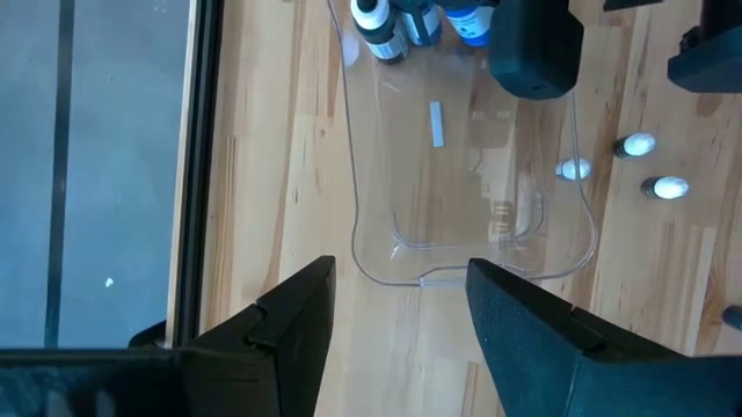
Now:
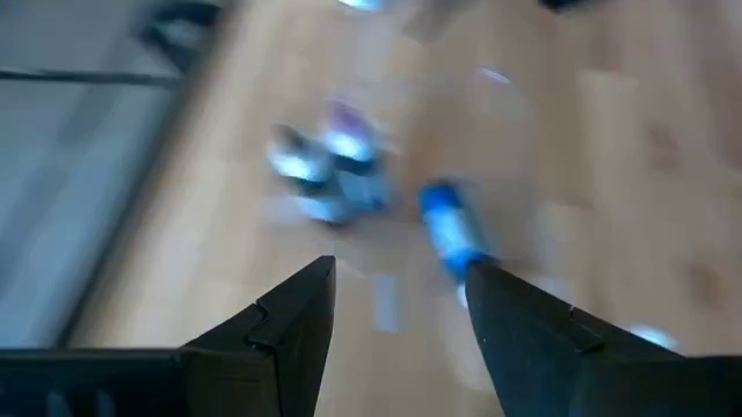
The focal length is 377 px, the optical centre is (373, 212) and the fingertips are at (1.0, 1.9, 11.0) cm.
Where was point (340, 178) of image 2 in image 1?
[402, 20]
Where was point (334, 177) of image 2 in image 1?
[398, 20]
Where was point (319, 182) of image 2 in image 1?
[388, 28]
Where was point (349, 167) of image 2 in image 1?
[411, 9]
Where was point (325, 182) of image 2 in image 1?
[392, 27]
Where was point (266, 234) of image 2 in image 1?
[338, 74]
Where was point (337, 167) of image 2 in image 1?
[404, 11]
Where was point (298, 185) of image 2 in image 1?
[372, 33]
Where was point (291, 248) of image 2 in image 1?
[361, 84]
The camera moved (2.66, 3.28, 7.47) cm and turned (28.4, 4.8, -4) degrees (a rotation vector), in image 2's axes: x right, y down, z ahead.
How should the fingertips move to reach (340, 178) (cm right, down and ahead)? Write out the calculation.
In image 1: (402, 20)
Lens distortion: small
Corrected for the turn = (402, 20) rotated by (-28.4, -4.8, 4) degrees = (374, 223)
Disparity in y = 223 − 178 = 45 px
Pixels from centre = 223 − 212 = 11 px
Depth = (focal length × move down − pixels from centre × move ahead) / disparity = (377 × 3.28 − 11 × 7.47) / 45 = (1236.56 − 82.17) / 45 = 1154.39 / 45 = 25.7 cm
Right of the camera = (x − centre x) × depth / focal length = (340 − 373) × 25.7 / 377 = -2.2 cm
Down from the camera = (y − centre y) × depth / focal length = (178 − 212) × 25.7 / 377 = -2.3 cm
From the fingertips = (right, down, depth) − fingertips = (-2.2, -2.3, 25.7) − (1.0, 1.9, 11.0) = (-3.2, -4.2, 14.7) cm
Is that point where the fingertips would close? no
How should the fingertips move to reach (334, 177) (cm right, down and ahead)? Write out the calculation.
In image 1: (398, 20)
Lens distortion: small
Corrected for the turn = (398, 20) rotated by (-28.4, -4.8, 4) degrees = (370, 222)
Disparity in y = 222 − 177 = 45 px
Pixels from centre = 222 − 212 = 10 px
Depth = (focal length × move down − pixels from centre × move ahead) / disparity = (377 × 3.28 − 10 × 7.47) / 45 = (1236.56 − 74.7) / 45 = 1161.86 / 45 = 25.8 cm
Right of the camera = (x − centre x) × depth / focal length = (334 − 373) × 25.8 / 377 = -2.7 cm
Down from the camera = (y − centre y) × depth / focal length = (177 − 212) × 25.8 / 377 = -2.4 cm
From the fingertips = (right, down, depth) − fingertips = (-2.7, -2.4, 25.8) − (1.0, 1.9, 11.0) = (-3.7, -4.3, 14.8) cm
Is that point where the fingertips would close? no
